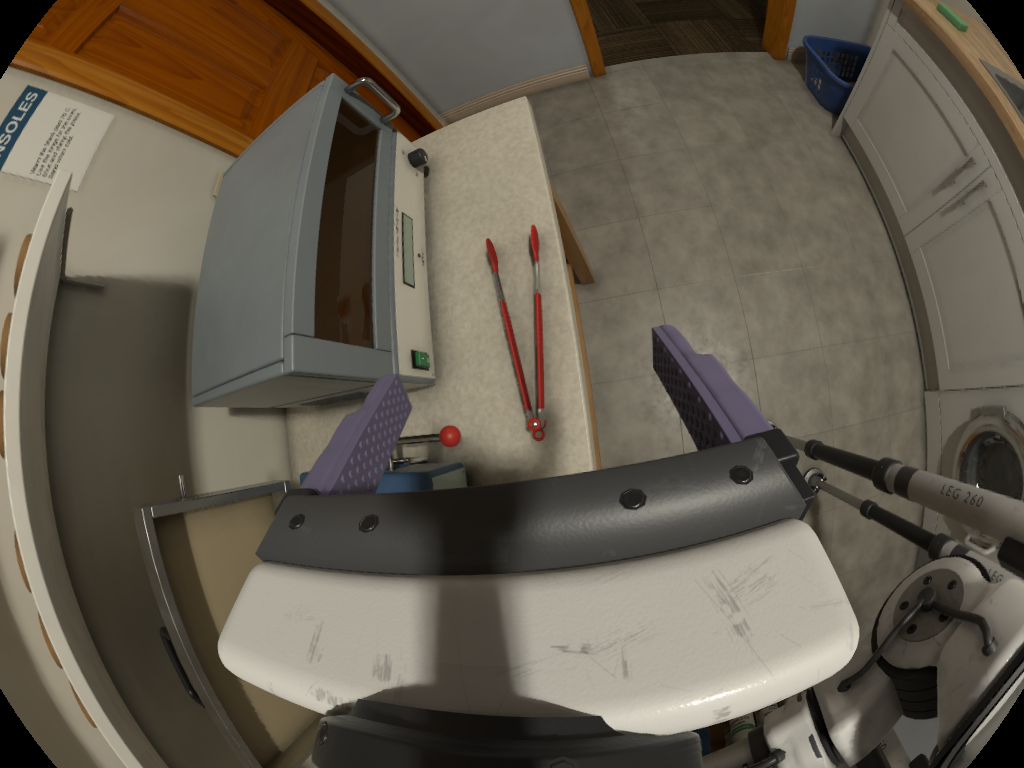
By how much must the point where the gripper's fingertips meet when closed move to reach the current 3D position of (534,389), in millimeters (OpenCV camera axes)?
(23, 13, 303)

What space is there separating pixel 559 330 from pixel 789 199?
1365mm

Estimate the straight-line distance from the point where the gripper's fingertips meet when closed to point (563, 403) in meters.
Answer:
0.297

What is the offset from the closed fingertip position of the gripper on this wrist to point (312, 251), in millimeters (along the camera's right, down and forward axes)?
(-205, -126, 152)

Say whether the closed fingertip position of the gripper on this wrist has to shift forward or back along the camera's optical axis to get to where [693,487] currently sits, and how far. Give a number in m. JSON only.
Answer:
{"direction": "back", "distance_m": 0.098}

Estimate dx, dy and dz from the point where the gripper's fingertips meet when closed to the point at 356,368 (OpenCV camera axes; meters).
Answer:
(-0.168, -0.010, 0.199)

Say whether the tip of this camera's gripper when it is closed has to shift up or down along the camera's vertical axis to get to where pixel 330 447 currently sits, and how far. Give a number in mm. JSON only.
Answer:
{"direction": "down", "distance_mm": 29}

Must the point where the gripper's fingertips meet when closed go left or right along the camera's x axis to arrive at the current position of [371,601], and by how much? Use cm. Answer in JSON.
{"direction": "left", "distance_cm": 2.8}

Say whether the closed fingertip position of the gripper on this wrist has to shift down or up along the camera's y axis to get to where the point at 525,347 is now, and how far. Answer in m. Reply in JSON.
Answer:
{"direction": "up", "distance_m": 0.041}

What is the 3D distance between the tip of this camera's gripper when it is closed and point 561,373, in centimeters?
29.7

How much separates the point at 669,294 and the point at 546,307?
0.928 m

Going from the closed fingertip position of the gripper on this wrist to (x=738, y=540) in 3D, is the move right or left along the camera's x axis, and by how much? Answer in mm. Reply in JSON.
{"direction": "right", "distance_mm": 29}

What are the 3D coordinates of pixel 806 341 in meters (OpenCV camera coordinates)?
(1.066, -0.154, 0.988)

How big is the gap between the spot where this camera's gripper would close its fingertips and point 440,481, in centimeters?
30.2

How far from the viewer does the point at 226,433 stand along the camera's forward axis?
1.659 ft

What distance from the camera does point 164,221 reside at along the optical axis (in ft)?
1.251

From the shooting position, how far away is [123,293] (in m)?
0.319

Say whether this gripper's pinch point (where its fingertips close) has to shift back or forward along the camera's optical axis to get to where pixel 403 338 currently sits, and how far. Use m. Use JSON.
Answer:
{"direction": "forward", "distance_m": 0.284}

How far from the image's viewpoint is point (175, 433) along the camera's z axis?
406 mm

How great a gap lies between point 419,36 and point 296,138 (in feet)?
4.458
